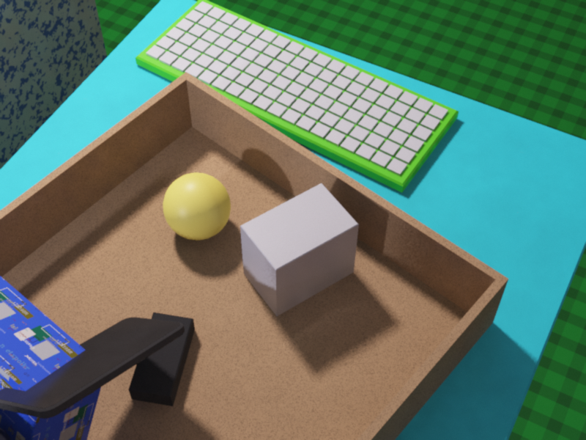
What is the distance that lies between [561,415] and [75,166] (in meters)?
1.14

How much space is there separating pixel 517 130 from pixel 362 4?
57.26 inches

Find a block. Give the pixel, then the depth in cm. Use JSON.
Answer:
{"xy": [162, 367], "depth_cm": 79.1}

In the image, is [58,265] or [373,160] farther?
[373,160]

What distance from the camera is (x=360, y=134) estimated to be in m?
0.97

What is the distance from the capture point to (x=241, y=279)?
873mm

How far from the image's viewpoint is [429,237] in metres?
0.82

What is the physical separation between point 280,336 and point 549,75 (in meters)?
1.59

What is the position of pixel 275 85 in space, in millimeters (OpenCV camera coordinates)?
(-20, -153, 1016)

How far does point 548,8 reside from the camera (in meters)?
2.36

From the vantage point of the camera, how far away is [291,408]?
791 mm

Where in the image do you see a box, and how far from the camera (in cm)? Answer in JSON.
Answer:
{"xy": [299, 248], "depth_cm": 79.8}

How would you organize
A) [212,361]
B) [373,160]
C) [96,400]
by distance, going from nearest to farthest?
[96,400] → [212,361] → [373,160]

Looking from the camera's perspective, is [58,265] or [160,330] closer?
[160,330]

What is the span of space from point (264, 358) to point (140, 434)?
0.427 feet

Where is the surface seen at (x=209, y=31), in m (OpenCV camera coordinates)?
(-0.101, -0.226, 1.071)

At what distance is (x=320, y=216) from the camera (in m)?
0.82

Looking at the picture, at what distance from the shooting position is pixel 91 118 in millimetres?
1007

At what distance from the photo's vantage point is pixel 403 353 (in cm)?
82.5
